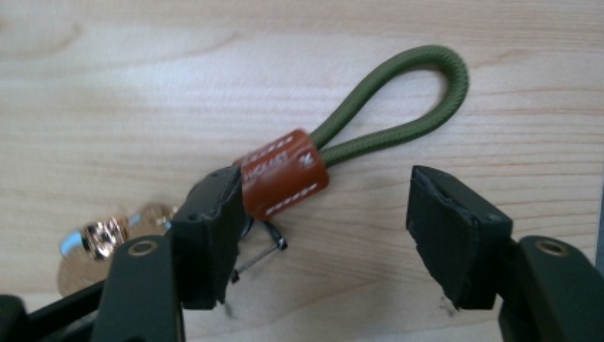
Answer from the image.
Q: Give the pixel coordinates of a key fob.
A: (285, 173)
